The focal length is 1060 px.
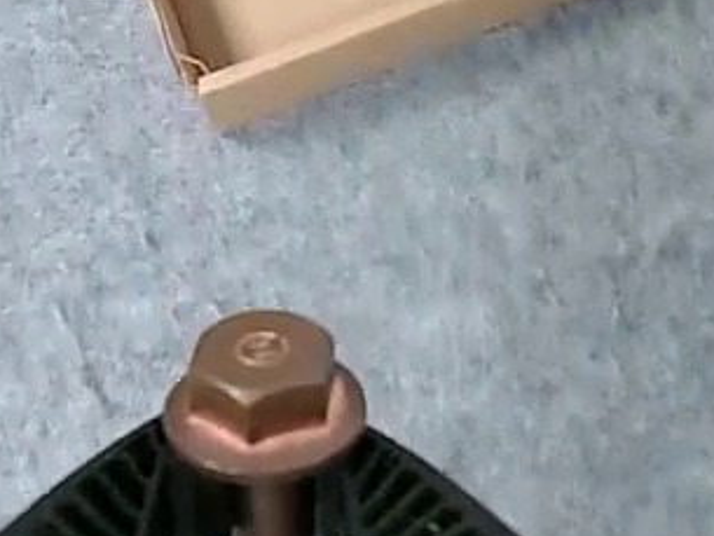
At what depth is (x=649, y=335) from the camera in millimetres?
338

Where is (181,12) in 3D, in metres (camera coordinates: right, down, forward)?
(-0.063, -0.091, 0.376)

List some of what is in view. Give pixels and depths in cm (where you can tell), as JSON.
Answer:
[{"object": "cardboard box", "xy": [284, 38]}, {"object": "copper bolt", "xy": [268, 502], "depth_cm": 12.1}]

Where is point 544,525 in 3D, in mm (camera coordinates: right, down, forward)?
(57, 78, 330)

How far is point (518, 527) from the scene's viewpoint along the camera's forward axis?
0.33 m

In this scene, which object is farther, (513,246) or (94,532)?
(513,246)

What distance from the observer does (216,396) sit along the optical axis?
11.9 centimetres

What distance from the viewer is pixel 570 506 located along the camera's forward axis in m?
0.33

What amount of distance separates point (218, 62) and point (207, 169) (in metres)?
0.04

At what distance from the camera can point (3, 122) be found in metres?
0.38

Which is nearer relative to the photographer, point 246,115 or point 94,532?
point 94,532

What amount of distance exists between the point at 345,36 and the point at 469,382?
0.12 metres

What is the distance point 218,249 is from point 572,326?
0.389ft

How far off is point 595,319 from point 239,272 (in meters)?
0.12

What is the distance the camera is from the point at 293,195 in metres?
0.36

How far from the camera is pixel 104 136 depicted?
0.37 m

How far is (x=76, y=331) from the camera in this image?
357 millimetres
